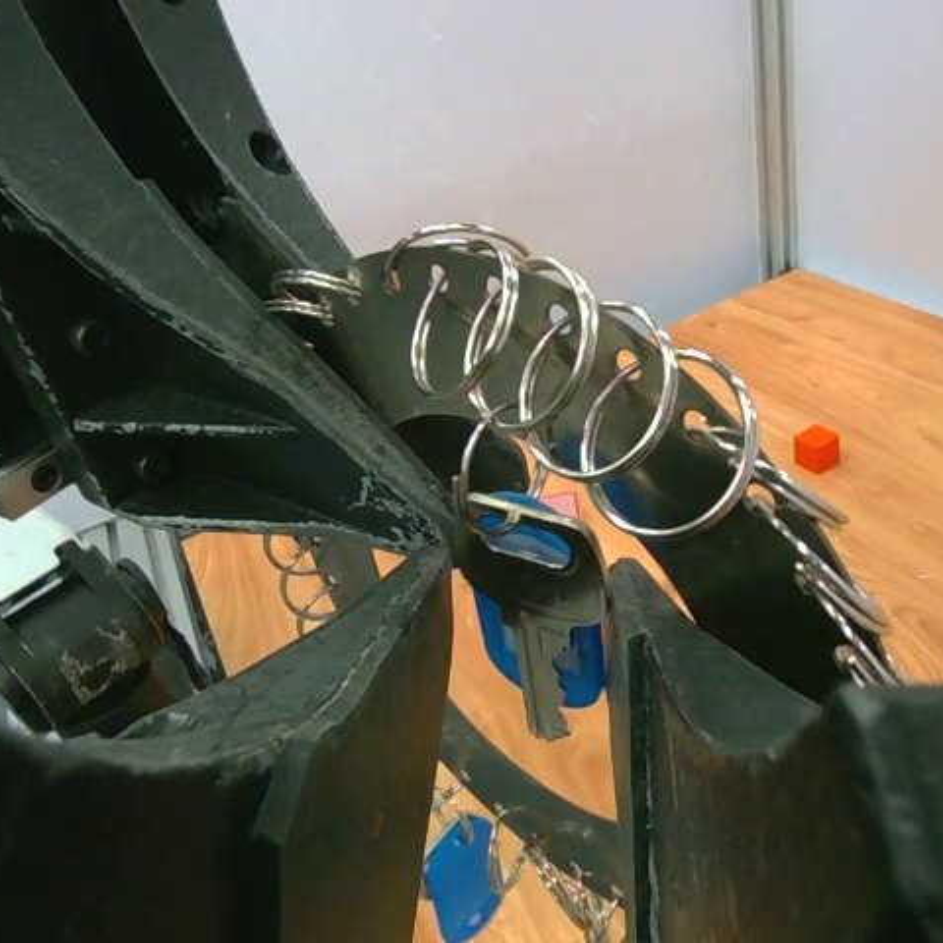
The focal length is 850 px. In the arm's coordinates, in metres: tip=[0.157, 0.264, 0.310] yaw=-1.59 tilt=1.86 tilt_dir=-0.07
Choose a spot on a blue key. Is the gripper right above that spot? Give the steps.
Blue key: pixel (582, 672)
Going straight down, the gripper lands at: (525, 568)
Error right in the image ≈ 0.007 m
Error up in the image ≈ -0.010 m
Image right, in the arm's axes = (cos(yaw), sin(yaw)) = (cos(-1.59), sin(-1.59)) = (-0.019, -1.000)
Image up, in the arm's axes = (-sin(yaw), cos(yaw)) = (1.000, -0.019)
Move = error right * image right + error up * image up = 0.007 * (-0.019, -1.000) + (-0.010) * (1.000, -0.019) = (-0.010, -0.007) m
Goal = tip + move = (0.157, 0.264) + (-0.010, -0.007) = (0.147, 0.257) m
Length of the move = sqrt((-0.010)^2 + (-0.007)^2) = 0.012 m
Lined up (within 0.02 m)? 0.012 < 0.02, so yes
